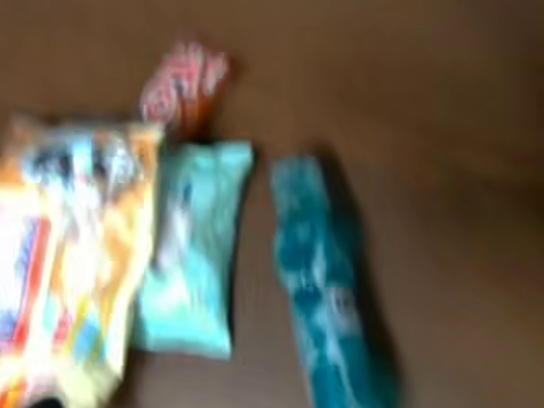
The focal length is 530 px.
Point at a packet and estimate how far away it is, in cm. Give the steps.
Pixel: (183, 292)
Endpoints: (180, 350), (204, 148)
Span in pixels = √((204 - 180)² + (350 - 148)²) = 203 px
Actual span ≈ 12.5 cm
Distance from the camera = focal length × actual span / span in pixels = 530 × 12.5 / 203 = 32.6 cm
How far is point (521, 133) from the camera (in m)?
0.34
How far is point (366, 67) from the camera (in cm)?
36.1
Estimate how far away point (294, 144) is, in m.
0.35
